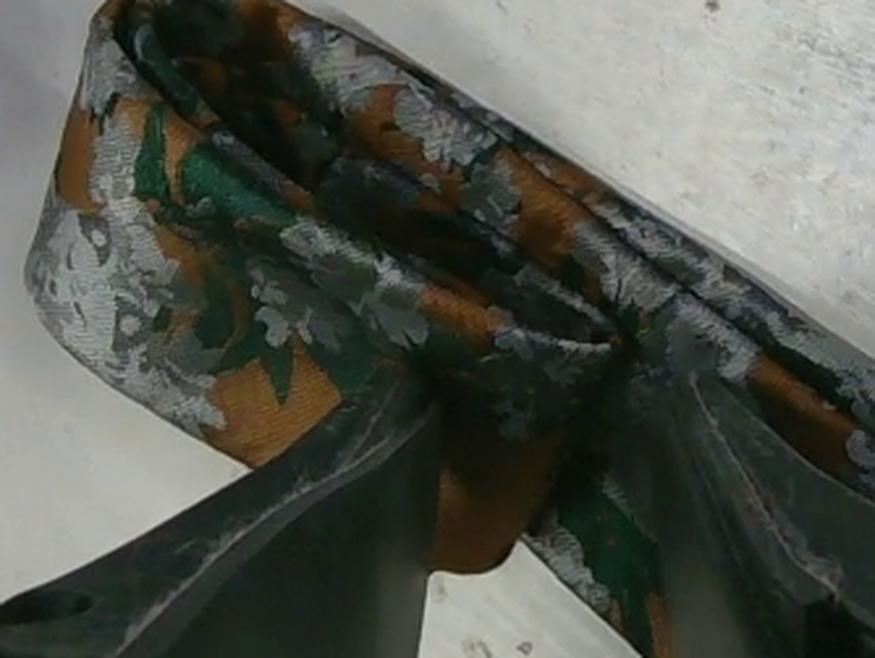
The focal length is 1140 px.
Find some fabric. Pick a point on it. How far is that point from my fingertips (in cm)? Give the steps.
Where the fingertips would meet: at (544, 392), depth ≈ 14.9 cm
Fabric: at (310, 226), depth ≈ 14.6 cm
Ahead = object depth - fingertip depth = 14.6 - 14.9 = -0.3 cm
Right of the fingertips ≈ -3.0 cm
Down from the fingertips ≈ -2.2 cm
Total distance = sqrt(ahead^2 + right^2 + down^2) = sqrt((-0.3)^2 + (-3.0)^2 + (-2.2)^2) = 3.7 cm
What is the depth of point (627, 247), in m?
0.154
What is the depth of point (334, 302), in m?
0.148
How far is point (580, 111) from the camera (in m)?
0.162
